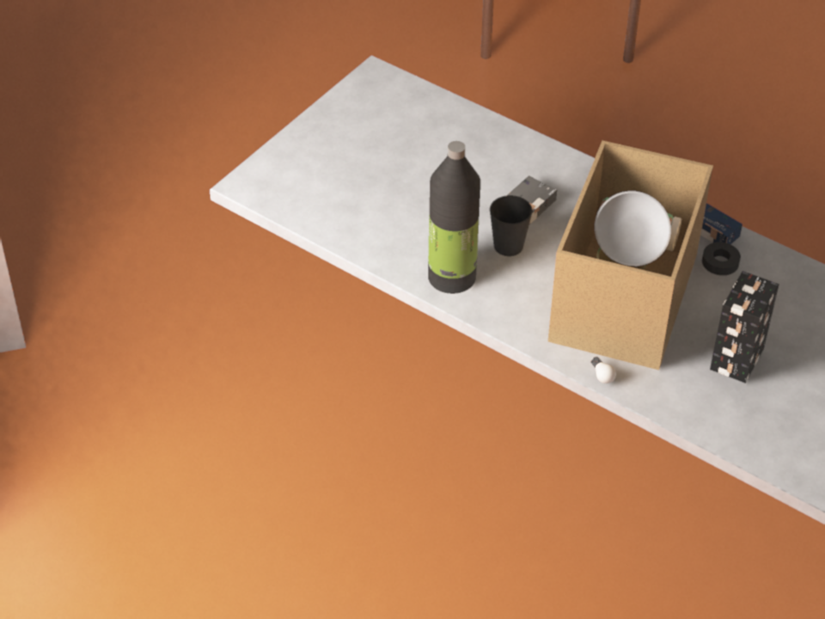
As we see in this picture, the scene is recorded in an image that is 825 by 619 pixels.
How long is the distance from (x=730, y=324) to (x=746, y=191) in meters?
1.397

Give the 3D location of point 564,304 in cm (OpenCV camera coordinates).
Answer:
(25.9, -0.8, 287.8)

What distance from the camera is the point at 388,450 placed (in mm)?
3576

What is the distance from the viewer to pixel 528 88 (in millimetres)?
4414

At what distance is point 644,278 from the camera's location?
2.773 metres

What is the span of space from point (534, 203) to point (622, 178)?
0.666 ft

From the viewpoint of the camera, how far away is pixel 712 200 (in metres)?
4.122

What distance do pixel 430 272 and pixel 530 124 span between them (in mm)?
1371

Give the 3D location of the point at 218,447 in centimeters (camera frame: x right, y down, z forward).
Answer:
(-41.1, 29.3, 357.7)

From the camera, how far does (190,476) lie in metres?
3.523

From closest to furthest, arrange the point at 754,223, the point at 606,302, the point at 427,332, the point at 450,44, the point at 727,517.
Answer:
the point at 606,302 → the point at 727,517 → the point at 427,332 → the point at 754,223 → the point at 450,44

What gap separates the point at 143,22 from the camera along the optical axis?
4597mm

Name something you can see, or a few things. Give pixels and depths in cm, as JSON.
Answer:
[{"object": "bottle", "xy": [454, 223], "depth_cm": 290.9}]

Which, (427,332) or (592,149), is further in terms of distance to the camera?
(592,149)

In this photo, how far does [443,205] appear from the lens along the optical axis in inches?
113.66

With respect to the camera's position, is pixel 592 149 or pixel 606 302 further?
pixel 592 149

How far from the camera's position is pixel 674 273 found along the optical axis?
2.765 m

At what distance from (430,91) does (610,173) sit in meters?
0.548
